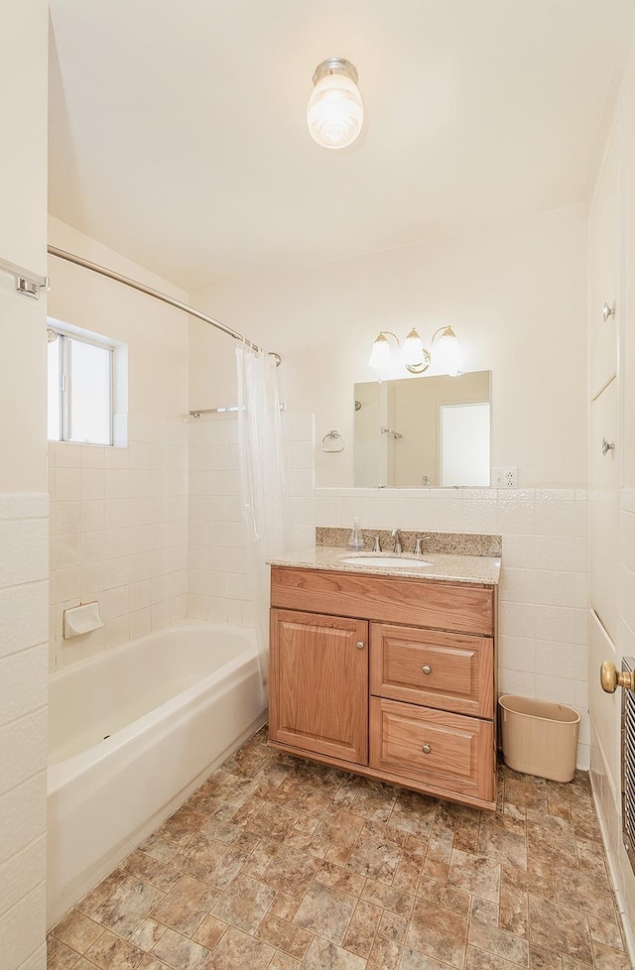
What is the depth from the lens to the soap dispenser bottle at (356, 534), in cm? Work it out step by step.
Opposite edges: (358, 521), (351, 550)
Physical size parallel to the image plane ≈ 15.5 cm
Apparent size = sqrt((358 - 351)^2 + (550 - 521)^2) = 30 px
Focal length ≈ 460 px
Distance from the camera = focal length * physical size / apparent size = 460 * 15.5 / 30 = 237.7 cm
